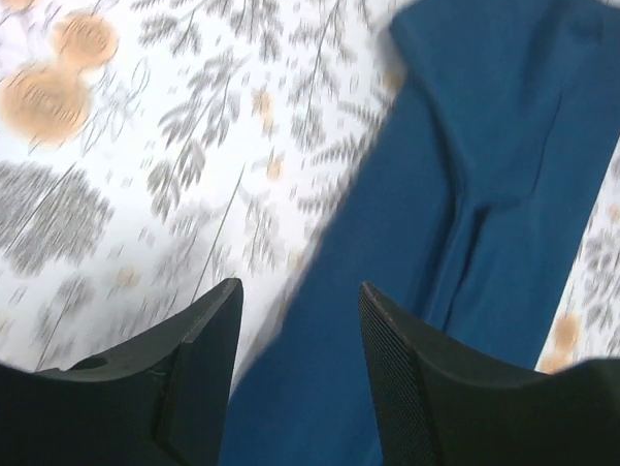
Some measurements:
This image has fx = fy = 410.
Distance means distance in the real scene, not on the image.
point-to-point distance point (394, 406)–point (500, 168) ... 0.25m
distance between point (36, 221) and point (572, 48) ... 0.37m
point (595, 7) range from camera ... 0.32m
